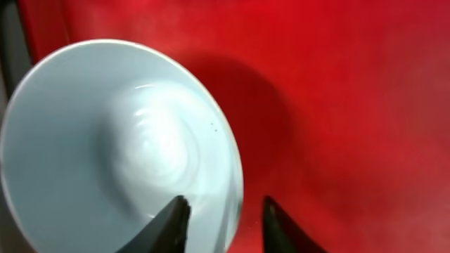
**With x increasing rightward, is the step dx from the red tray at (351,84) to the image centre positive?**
no

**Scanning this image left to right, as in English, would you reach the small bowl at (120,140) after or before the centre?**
before

